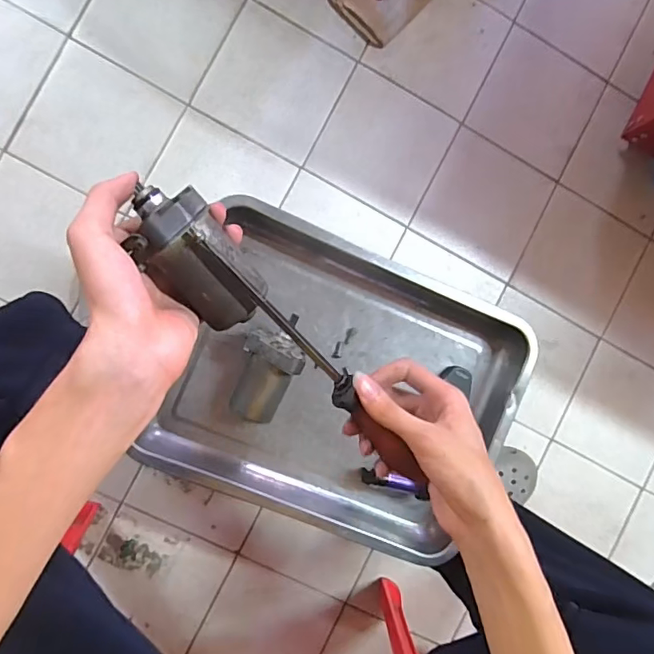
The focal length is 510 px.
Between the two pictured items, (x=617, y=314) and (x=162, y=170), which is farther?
(x=617, y=314)

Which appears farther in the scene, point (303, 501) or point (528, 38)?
point (528, 38)

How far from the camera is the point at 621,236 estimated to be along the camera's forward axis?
0.916 meters

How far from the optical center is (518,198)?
35.18 inches

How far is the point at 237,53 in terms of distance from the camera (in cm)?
83.0

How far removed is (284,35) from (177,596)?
926 millimetres

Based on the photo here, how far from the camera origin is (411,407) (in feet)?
1.295

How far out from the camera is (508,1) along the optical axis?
0.892m

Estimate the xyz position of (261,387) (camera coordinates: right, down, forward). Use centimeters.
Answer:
(-6.7, 6.2, 52.8)

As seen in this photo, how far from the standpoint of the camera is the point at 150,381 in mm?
279

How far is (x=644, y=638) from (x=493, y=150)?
73.9 centimetres

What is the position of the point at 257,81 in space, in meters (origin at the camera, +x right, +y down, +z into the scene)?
(-0.113, -0.400, 0.836)

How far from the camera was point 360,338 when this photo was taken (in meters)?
0.594

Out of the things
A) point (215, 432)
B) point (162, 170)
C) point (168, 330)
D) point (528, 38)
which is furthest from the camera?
point (528, 38)

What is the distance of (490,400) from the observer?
0.591 m

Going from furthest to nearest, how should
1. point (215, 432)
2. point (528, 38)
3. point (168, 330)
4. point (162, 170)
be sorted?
point (528, 38)
point (162, 170)
point (215, 432)
point (168, 330)

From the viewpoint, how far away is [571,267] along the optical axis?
90.7 cm

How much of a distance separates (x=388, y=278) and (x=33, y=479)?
0.428 metres

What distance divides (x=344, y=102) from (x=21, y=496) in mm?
770

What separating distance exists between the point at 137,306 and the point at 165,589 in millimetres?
717

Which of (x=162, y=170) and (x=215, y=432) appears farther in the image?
(x=162, y=170)

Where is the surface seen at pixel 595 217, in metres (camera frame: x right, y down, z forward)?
(0.472, -0.193, 0.901)

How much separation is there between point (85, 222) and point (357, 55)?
0.712 metres
